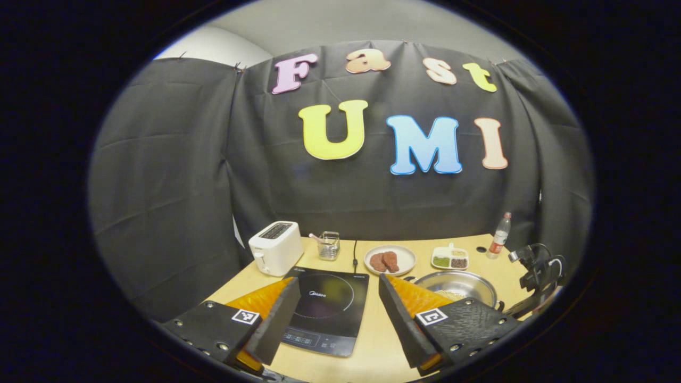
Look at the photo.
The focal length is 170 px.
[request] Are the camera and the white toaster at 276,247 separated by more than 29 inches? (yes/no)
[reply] No
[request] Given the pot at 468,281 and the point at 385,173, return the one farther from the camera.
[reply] The point at 385,173, it's more distant.
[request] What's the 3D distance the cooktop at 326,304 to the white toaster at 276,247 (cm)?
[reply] roughly 28.5 centimeters
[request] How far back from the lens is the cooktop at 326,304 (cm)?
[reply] Close to 37.5 centimeters.
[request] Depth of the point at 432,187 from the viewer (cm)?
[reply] The point at 432,187 sits about 75.9 centimeters away.
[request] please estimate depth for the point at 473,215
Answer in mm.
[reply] 724 millimeters or so.
